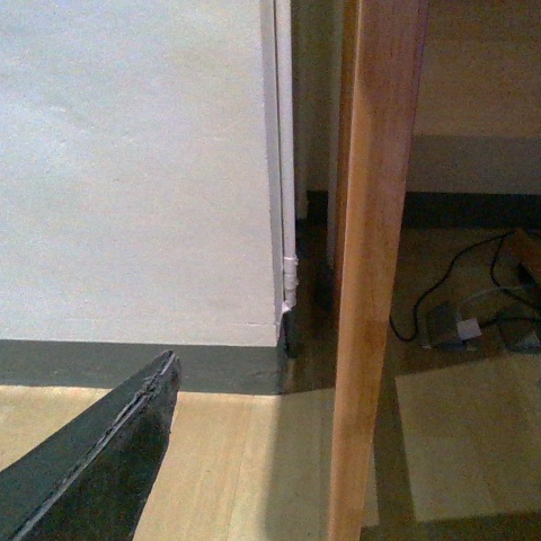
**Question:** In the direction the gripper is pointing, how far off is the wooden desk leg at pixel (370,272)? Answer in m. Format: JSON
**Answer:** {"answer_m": 0.22}

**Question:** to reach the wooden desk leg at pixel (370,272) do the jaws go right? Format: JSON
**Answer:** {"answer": true}

